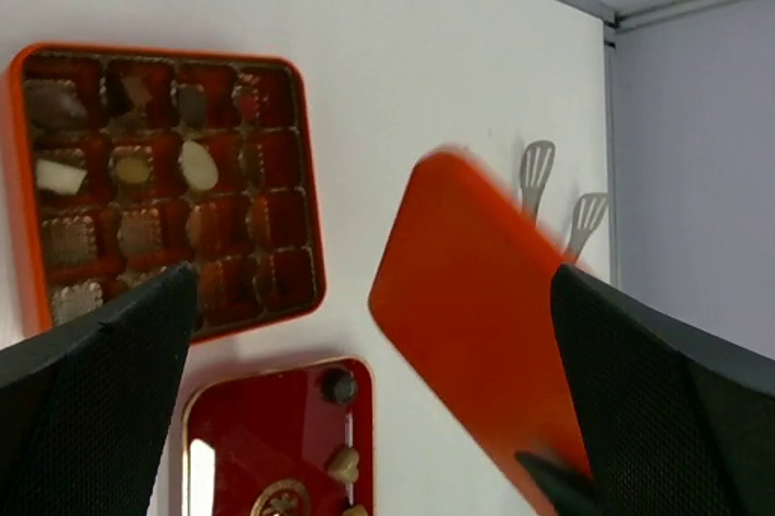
* **the tray seen at (265, 504) distance from fingertips:** 14.8 inches
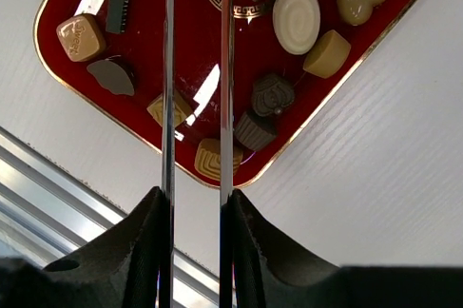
* **the tan square seen at (83, 42) distance from fingertips:** 5.4 inches
